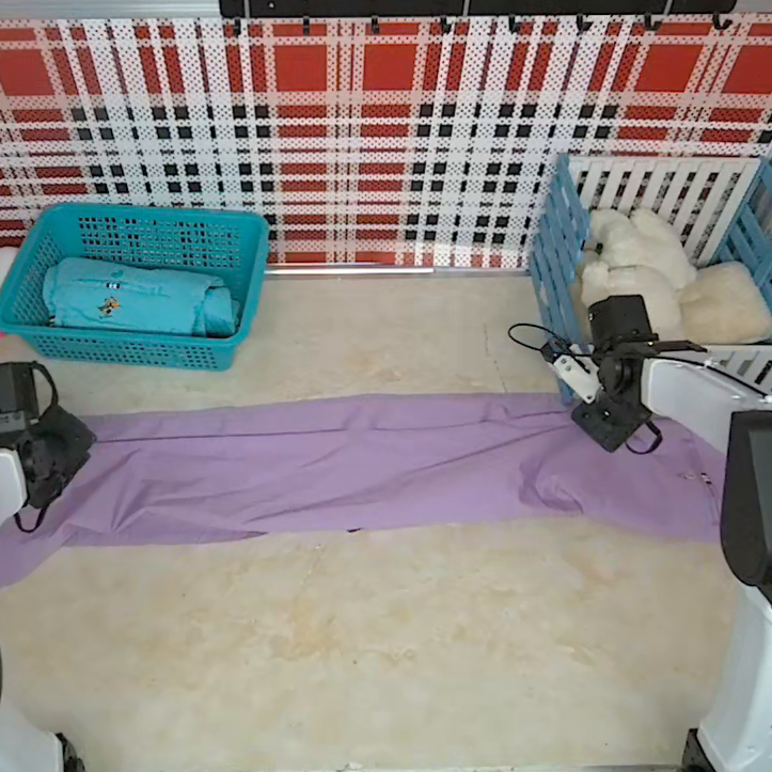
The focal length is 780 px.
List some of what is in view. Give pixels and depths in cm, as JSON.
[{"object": "folded teal garment", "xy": [90, 290], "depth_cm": 109.8}, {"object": "teal plastic basket", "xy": [90, 285], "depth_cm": 110.0}, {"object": "black hook rail", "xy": [656, 3], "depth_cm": 90.6}]
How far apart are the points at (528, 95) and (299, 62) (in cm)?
31.2
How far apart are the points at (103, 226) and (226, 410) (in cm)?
36.5
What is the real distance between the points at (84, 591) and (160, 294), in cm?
40.6
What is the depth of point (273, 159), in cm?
114.1
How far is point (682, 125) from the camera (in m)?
1.079
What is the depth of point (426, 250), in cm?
127.4
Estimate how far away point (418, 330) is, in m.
1.172
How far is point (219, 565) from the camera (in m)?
0.944
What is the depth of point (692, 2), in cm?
90.8
